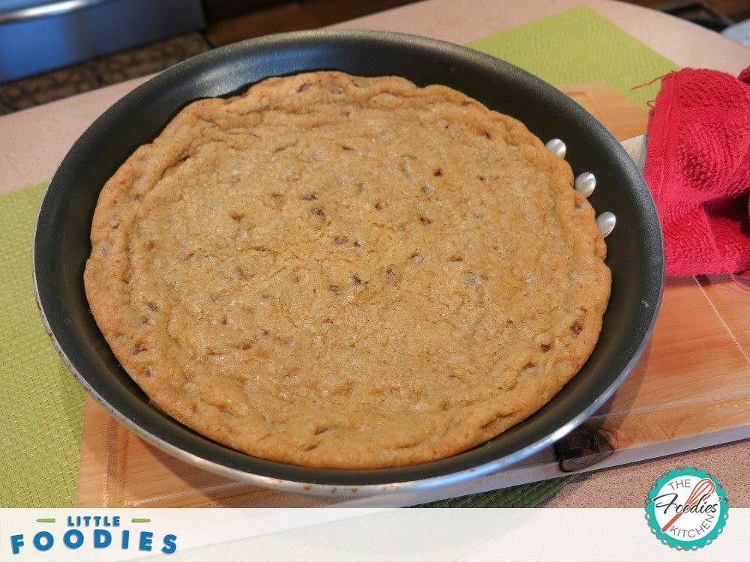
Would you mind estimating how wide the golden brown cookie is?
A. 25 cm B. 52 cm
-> A
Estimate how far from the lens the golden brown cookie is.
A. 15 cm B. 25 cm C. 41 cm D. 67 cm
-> C
